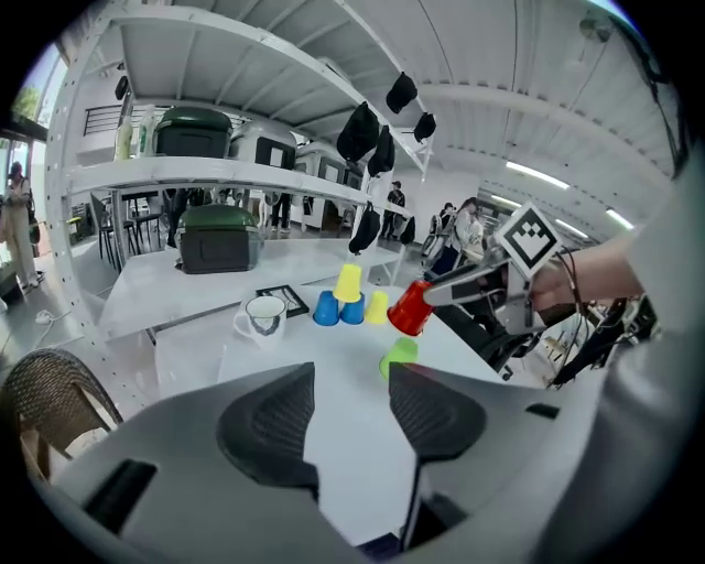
Prompt: If you measured from the camera, would the spot at (x=442, y=364) or the green cup be closer?
Response: green cup

Prompt: Estimate the real-world distance between the spot at (x=462, y=271) and the spot at (x=465, y=145). Answer in mm.
Response: 4302

Prompt: Calculate the distance from the spot at (x=447, y=281) to the spot at (x=243, y=149). Answer in mm.
Response: 832

